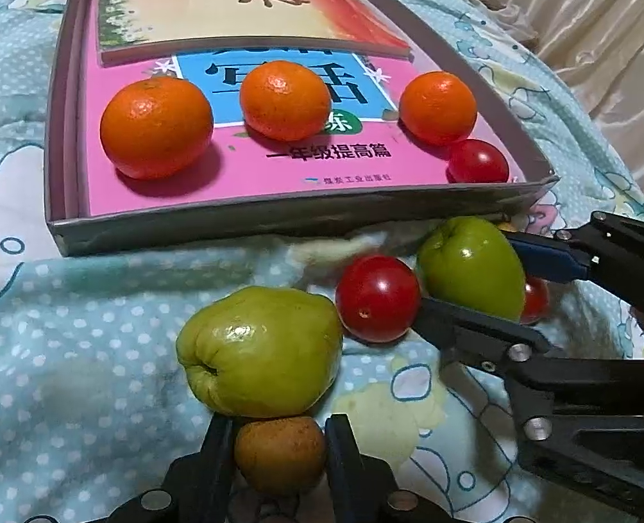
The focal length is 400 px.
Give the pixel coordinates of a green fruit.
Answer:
(261, 352)

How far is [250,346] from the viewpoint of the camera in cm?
9.9

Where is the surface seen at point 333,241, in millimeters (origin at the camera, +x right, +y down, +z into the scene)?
(4, -7, 137)

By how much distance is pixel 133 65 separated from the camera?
17.4cm

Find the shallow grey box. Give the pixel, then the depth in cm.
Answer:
(60, 141), 11.4 cm

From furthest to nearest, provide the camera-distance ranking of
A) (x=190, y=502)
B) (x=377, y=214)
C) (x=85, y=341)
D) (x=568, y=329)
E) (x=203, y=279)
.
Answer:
(x=568, y=329) → (x=377, y=214) → (x=203, y=279) → (x=85, y=341) → (x=190, y=502)

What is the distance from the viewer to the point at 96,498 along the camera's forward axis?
0.080 m

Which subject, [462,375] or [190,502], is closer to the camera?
[190,502]

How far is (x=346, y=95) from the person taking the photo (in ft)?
0.672

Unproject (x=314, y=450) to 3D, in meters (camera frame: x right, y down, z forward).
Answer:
(-0.001, 0.053, 0.102)

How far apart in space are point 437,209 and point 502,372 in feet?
0.226

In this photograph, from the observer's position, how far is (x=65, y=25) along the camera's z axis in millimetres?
142

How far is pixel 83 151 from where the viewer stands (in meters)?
0.135

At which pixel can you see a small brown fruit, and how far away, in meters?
[280,455], 0.098 meters

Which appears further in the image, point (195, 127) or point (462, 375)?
point (462, 375)

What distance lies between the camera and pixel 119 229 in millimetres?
98

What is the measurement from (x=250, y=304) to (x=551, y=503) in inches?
6.21

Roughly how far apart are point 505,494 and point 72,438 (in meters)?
0.157

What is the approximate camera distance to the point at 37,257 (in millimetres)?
111

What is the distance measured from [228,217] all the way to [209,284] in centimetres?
2.4
